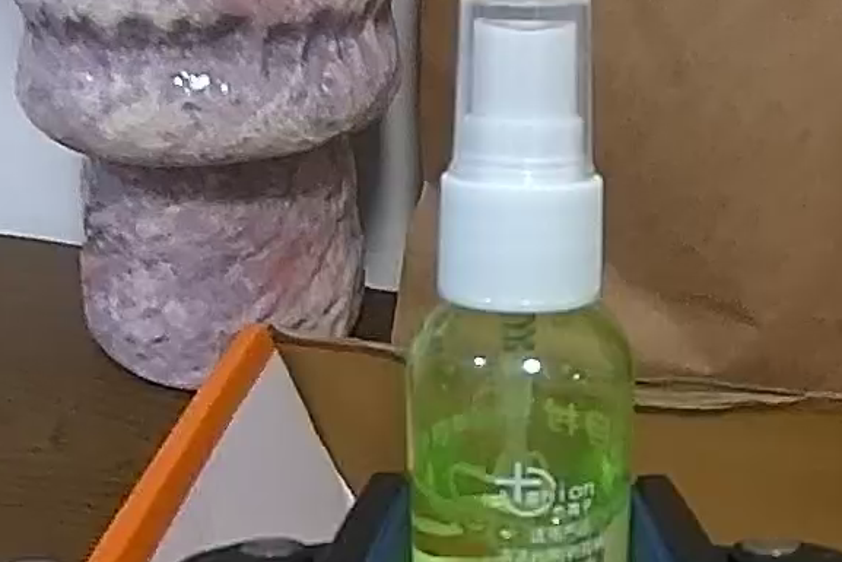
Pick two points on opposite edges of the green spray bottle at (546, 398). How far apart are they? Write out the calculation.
Real size ≈ 3.0 cm
Edge pixels: (407, 398), (634, 398)
Size in pixels = 634 - 407 = 227 px
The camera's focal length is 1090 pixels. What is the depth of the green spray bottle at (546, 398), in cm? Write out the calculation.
Distance from the camera = focal length × real size / size in pixels = 1090 × 3.0 / 227 = 14.4 cm
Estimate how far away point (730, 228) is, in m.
0.355
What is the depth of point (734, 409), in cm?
28.4
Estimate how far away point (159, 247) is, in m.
0.352
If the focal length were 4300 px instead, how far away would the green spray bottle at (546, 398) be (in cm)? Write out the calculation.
Distance from the camera = focal length × real size / size in pixels = 4300 × 3.0 / 227 = 56.8 cm
